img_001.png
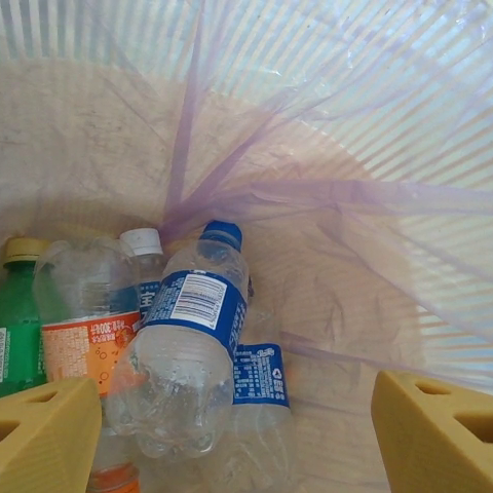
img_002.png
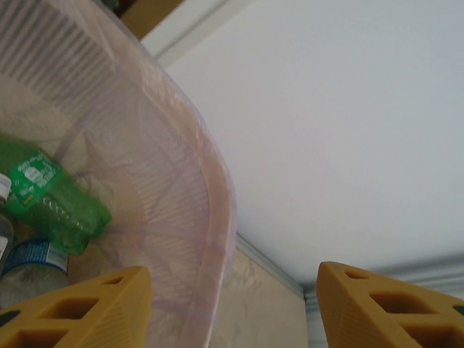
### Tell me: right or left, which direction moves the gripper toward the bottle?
left

